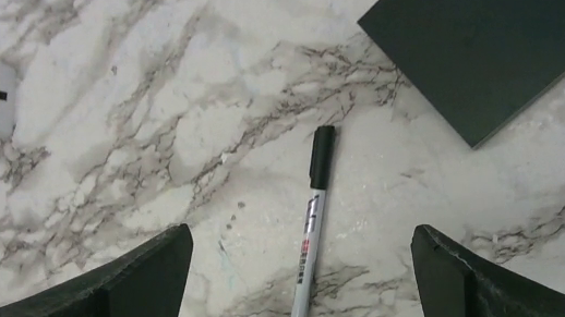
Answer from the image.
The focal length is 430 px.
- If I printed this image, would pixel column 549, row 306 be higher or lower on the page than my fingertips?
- lower
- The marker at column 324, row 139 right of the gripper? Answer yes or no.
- yes
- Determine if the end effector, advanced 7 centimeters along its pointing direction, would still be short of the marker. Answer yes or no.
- yes
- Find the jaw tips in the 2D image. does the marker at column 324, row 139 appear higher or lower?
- higher
